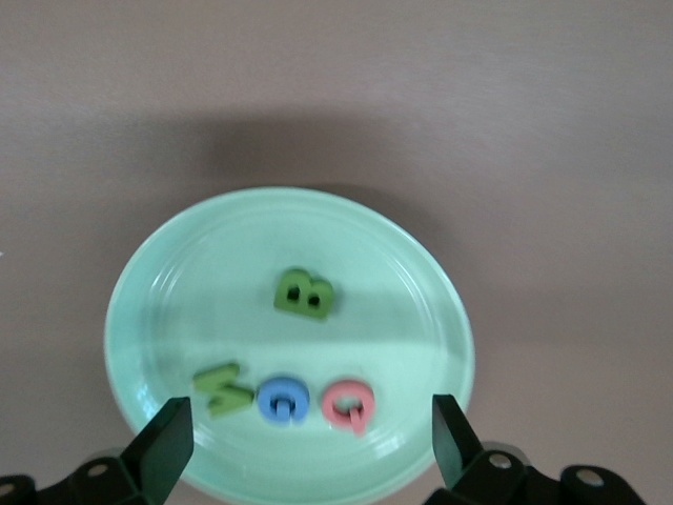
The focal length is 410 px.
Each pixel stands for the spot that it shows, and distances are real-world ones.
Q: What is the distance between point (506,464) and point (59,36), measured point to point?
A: About 10.3 in apart.
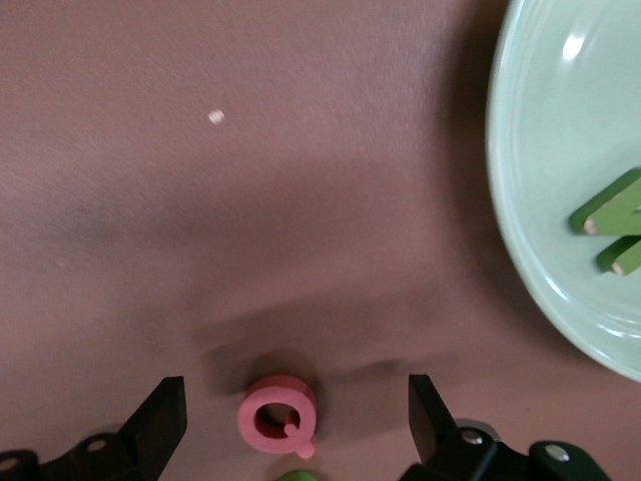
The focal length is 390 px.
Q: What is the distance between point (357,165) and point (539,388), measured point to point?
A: About 4.9 in apart.
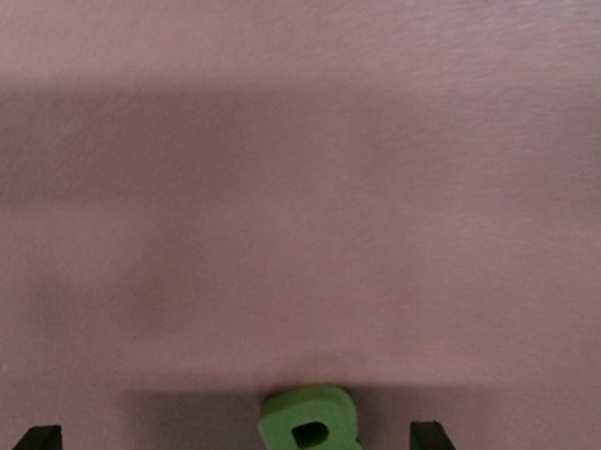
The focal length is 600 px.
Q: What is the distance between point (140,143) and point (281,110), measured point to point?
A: About 1.4 in apart.
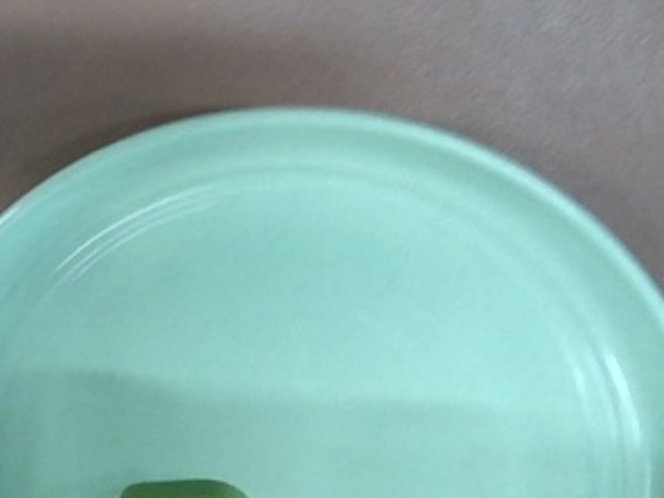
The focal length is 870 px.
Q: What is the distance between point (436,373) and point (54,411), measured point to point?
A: About 3.8 in apart.
